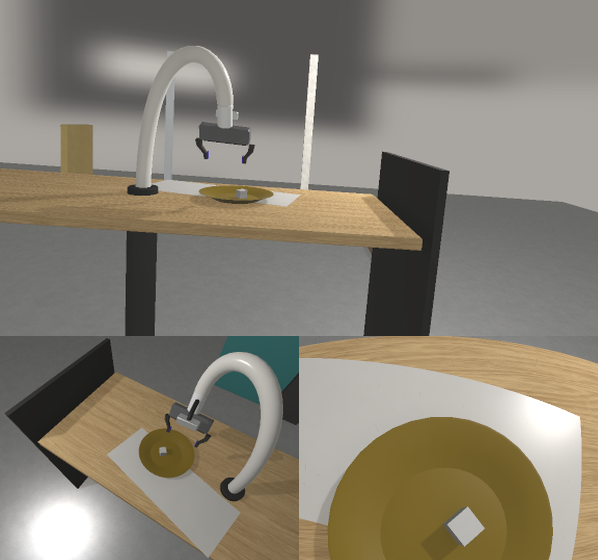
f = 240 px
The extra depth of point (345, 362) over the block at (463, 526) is 62 millimeters.
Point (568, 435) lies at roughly 304 millimeters from the camera.
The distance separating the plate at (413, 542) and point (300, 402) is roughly 210 millimeters.
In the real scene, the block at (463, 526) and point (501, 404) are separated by 157 millimeters, point to point.
